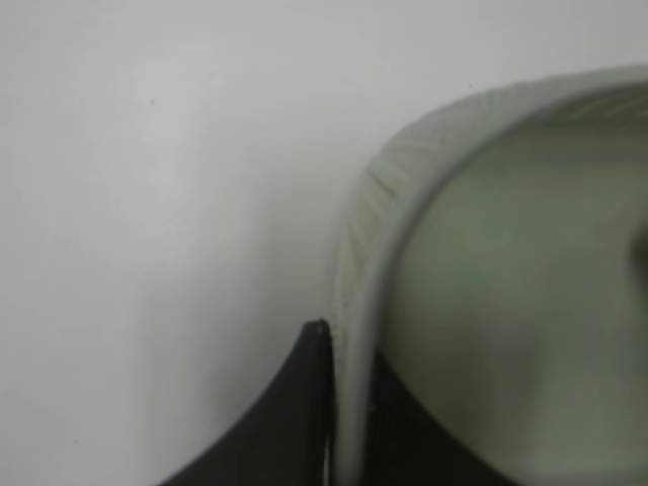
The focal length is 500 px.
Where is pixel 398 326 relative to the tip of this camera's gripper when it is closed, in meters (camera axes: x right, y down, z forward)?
(0.024, 0.003, 0.061)

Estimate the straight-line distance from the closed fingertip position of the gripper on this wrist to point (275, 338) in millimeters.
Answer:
107

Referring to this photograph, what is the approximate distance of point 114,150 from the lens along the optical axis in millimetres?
206

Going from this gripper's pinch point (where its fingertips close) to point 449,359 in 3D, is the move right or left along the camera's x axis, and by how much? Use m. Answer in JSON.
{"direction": "right", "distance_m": 0.043}

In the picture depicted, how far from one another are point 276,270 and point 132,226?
64 mm

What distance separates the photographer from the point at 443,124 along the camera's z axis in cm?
21.4

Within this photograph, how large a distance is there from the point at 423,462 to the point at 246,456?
24 millimetres

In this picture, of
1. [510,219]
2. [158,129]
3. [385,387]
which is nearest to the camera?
[385,387]

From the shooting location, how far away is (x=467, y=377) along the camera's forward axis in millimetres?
188

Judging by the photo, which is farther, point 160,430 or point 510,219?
point 160,430

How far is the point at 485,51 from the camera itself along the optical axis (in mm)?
223

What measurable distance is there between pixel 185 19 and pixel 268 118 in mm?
51

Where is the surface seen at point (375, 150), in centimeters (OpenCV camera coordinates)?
(2.1, -3.5, 22.1)

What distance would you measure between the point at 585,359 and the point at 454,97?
0.121 meters

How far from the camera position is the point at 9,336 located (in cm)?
20.7

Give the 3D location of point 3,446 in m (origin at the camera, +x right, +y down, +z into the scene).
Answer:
(-0.136, 0.091, 0.210)

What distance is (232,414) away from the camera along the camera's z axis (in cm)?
22.3

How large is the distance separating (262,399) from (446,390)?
120mm

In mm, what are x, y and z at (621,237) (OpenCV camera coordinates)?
(112, 3, 191)

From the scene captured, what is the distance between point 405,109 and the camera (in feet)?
0.724

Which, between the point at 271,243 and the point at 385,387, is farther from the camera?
the point at 271,243

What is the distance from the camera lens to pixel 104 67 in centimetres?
20.2

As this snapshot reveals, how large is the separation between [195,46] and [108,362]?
0.454 feet

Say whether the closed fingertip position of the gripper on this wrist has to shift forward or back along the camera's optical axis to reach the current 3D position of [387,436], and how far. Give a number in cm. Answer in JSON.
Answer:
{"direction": "back", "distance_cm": 4.7}

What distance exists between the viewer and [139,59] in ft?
0.669

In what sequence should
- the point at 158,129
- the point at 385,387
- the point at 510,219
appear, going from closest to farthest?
the point at 385,387 → the point at 510,219 → the point at 158,129
